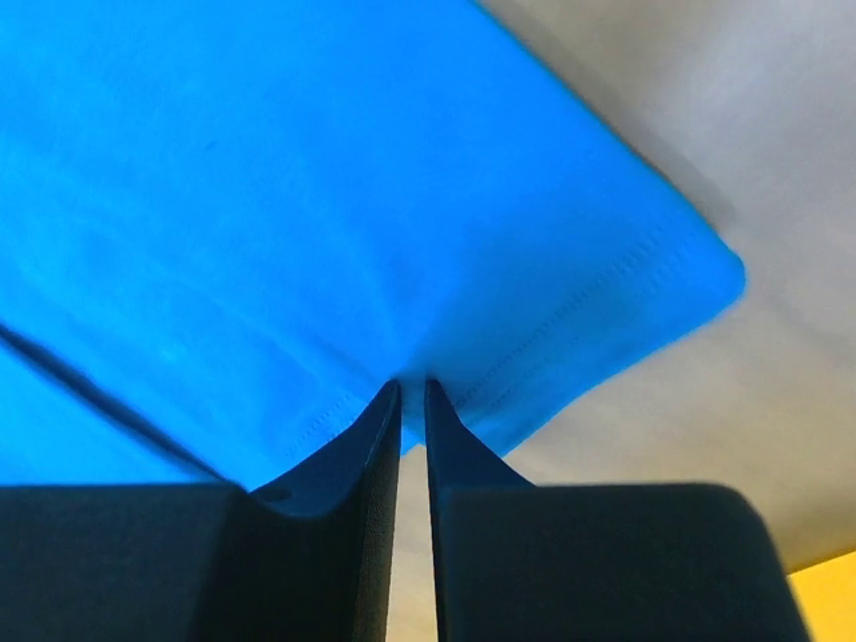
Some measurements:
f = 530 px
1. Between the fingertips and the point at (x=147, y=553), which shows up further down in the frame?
the point at (x=147, y=553)
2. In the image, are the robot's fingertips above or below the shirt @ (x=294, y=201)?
below
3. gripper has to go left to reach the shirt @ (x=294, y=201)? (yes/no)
yes
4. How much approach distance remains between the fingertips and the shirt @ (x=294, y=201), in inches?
about 0.9 in
